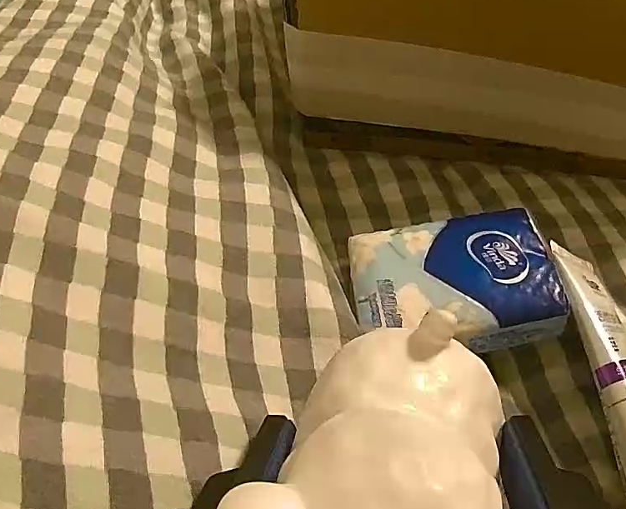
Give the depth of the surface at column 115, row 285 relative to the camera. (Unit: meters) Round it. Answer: Roughly 0.13 m
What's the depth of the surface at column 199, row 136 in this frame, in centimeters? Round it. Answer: Roughly 20 cm
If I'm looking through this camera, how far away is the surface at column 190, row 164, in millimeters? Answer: Roughly 182 mm
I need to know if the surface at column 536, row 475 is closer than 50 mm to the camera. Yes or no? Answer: No
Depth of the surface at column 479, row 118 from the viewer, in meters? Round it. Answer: Roughly 0.21 m
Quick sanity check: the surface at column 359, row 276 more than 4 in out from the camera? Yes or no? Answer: Yes
